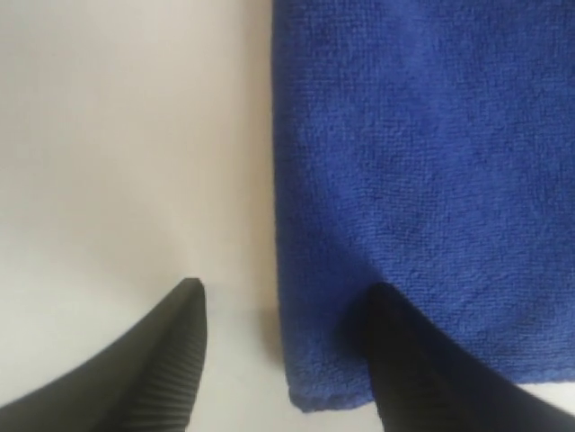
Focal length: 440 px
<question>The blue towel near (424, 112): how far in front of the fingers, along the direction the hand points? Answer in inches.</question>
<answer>0.4 in</answer>
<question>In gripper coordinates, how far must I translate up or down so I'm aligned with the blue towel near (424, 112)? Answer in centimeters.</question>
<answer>5.3 cm up</answer>
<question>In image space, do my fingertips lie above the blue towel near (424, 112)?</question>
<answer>no</answer>
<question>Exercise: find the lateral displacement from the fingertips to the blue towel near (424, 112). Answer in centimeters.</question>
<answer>3.6 cm to the right</answer>
